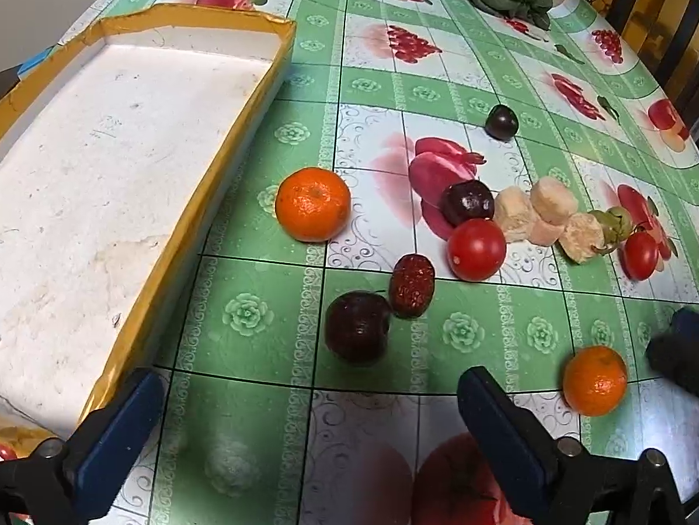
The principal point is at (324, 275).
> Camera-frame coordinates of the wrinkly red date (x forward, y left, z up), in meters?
(0.153, -0.045, -0.004)
